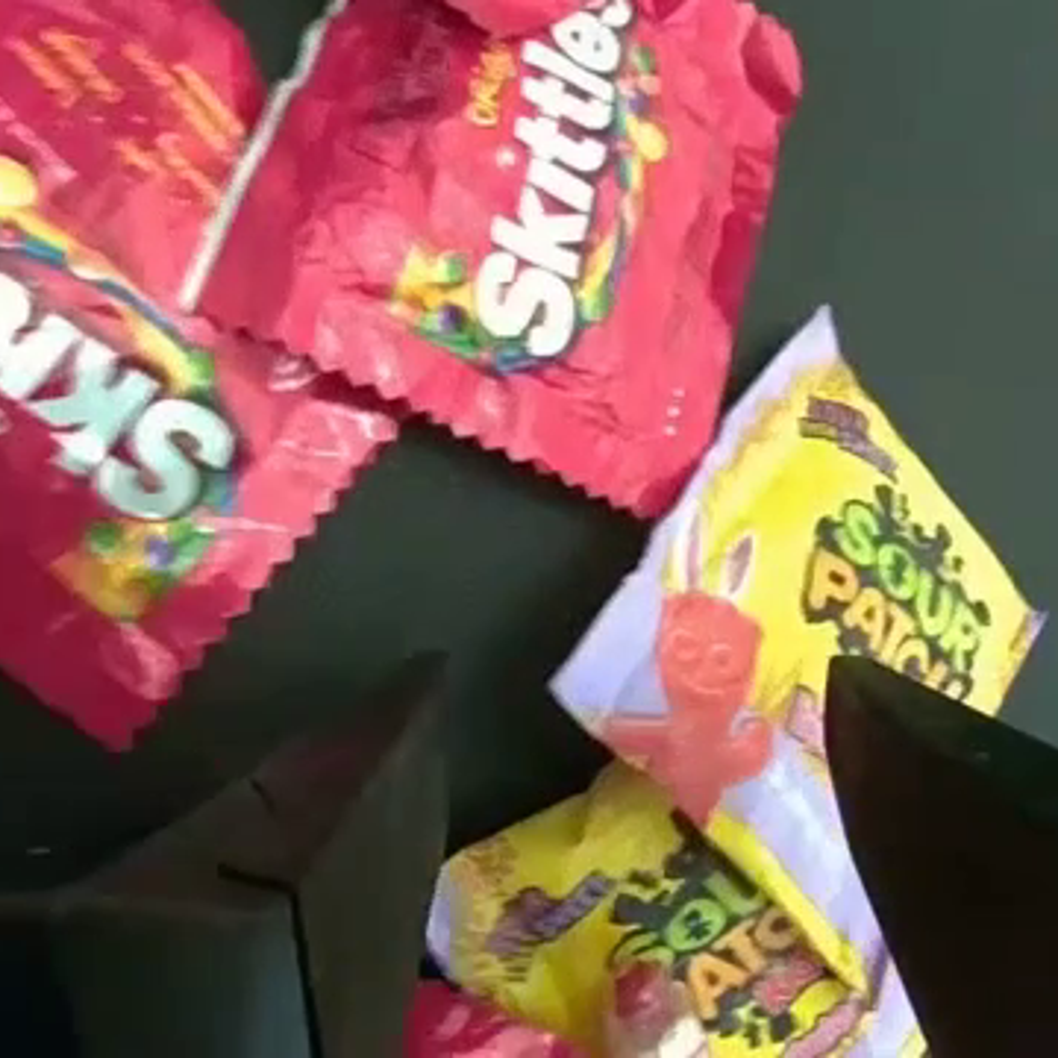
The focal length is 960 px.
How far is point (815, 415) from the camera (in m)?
0.15
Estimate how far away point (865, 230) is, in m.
0.16
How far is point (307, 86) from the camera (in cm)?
11.5
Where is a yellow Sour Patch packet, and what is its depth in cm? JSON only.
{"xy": [821, 559], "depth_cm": 14.2}
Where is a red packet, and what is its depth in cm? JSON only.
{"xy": [495, 210], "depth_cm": 12.0}
